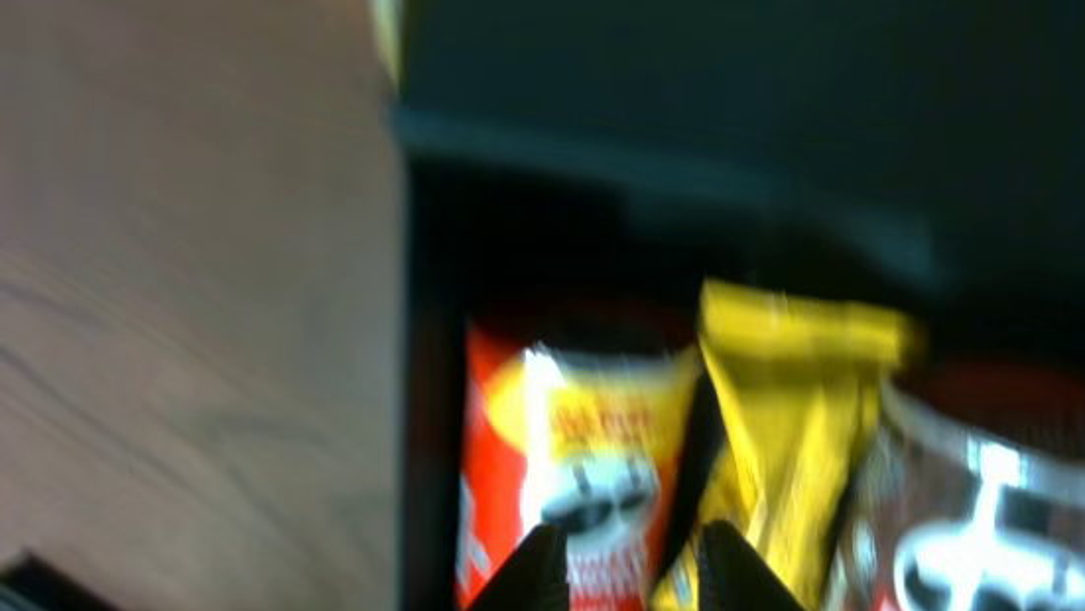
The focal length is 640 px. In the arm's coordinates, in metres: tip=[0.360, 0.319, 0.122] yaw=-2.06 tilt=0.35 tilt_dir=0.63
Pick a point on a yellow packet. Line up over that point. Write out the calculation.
Yellow packet: pixel (802, 355)
Going straight down, the gripper lands at: (729, 376)
Offset right in the picture ≈ 0.019 m
Offset up in the picture ≈ 0.005 m
Picture right, in the arm's axes = (cos(yaw), sin(yaw)) = (cos(-2.06), sin(-2.06)) = (-0.470, -0.883)
Picture up, in the arm's axes = (-sin(yaw), cos(yaw)) = (0.883, -0.470)
Move = offset right · picture right + offset up · picture up = 0.019 · (-0.470, -0.883) + 0.005 · (0.883, -0.470) = (-0.005, -0.019) m
New position = tip + move = (0.360, 0.319) + (-0.005, -0.019) = (0.355, 0.300) m
Length of the move = √((-0.005)² + (-0.019)²) = 0.01965 m
Lined up to begin with (within 0.02 m)? 0.01965 < 0.02, so yes
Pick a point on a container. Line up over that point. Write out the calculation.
Container: pixel (1026, 487)
Going straight down, the gripper lands at: (729, 376)
Offset right in the picture ≈ 0.069 m
Offset up in the picture ≈ -0.009 m
Picture right, in the arm's axes = (cos(yaw), sin(yaw)) = (cos(-2.06), sin(-2.06)) = (-0.470, -0.883)
Picture up, in the arm's axes = (-sin(yaw), cos(yaw)) = (0.883, -0.470)
Move = offset right · picture right + offset up · picture up = 0.069 · (-0.470, -0.883) + (-0.009) · (0.883, -0.470) = (-0.040, -0.057) m
New position = tip + move = (0.360, 0.319) + (-0.040, -0.057) = (0.320, 0.262) m
Length of the move = √((-0.040)² + (-0.057)²) = 0.070 m
Lined up to begin with (within 0.02 m)? 0.070 ≥ 0.02, so no
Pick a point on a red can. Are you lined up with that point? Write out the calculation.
Red can: pixel (583, 369)
Going straight down, the gripper lands at: (729, 376)
Offset right in the picture ≈ -0.034 m
Offset up in the picture ≈ 0.006 m
Picture right, in the arm's axes = (cos(yaw), sin(yaw)) = (cos(-2.06), sin(-2.06)) = (-0.470, -0.883)
Picture up, in the arm's axes = (-sin(yaw), cos(yaw)) = (0.883, -0.470)
Move = offset right · picture right + offset up · picture up = -0.034 · (-0.470, -0.883) + 0.006 · (0.883, -0.470) = (0.021, 0.027) m
New position = tip + move = (0.360, 0.319) + (0.021, 0.027) = (0.381, 0.346) m
Length of the move = √(0.021² + 0.027²) = 0.034 m
Lined up (within 0.02 m)? 0.034 ≥ 0.02, so no
